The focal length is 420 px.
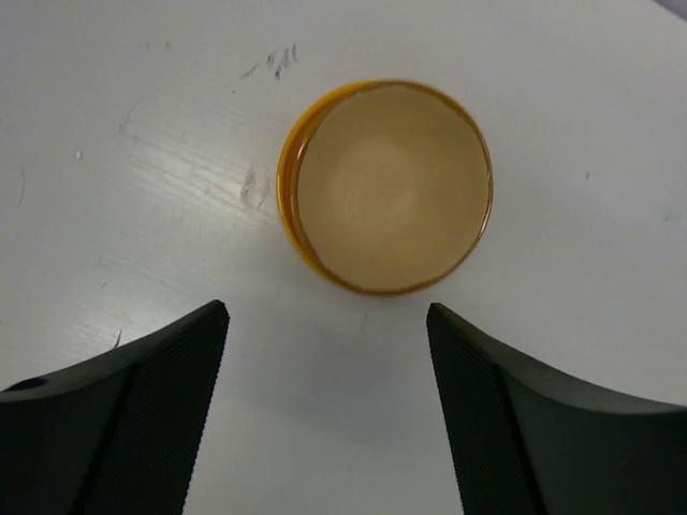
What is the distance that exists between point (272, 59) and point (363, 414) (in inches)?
9.95

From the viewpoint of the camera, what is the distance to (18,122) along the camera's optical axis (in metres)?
0.253

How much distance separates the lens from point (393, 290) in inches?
9.15

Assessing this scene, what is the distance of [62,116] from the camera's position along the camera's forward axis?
0.256 m

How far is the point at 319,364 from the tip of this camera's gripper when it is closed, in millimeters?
156

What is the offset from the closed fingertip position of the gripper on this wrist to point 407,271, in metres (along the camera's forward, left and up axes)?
(0.093, -0.044, 0.011)

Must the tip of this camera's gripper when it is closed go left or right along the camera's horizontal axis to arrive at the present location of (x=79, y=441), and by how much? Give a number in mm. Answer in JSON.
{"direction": "left", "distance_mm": 37}

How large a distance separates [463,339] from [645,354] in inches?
12.77

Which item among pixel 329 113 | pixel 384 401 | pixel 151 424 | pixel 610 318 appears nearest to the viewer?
pixel 151 424

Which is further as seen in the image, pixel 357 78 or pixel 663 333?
pixel 663 333

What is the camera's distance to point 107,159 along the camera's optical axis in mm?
262

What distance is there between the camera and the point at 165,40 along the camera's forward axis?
0.262 meters

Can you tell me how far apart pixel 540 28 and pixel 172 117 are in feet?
0.873

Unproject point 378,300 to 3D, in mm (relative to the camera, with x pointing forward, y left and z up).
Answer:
(299, -26, -29)

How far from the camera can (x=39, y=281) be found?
0.858ft

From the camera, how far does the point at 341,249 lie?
0.742ft

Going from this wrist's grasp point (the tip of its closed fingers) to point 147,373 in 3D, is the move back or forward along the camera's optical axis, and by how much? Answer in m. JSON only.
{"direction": "back", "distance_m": 0.059}

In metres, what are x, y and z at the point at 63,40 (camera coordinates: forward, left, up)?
(0.253, 0.169, 0.134)

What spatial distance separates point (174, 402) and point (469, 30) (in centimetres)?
30.4

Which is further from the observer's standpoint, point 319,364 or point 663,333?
point 663,333

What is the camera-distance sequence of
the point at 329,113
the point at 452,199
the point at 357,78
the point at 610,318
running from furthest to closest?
the point at 610,318 > the point at 357,78 > the point at 452,199 > the point at 329,113

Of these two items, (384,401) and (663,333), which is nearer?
(384,401)

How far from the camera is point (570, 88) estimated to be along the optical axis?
1.015 ft

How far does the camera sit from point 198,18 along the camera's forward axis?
0.264 m

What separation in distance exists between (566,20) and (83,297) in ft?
1.270

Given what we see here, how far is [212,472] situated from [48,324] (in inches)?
5.73

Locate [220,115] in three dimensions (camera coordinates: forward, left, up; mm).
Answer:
(271, 79, 94)
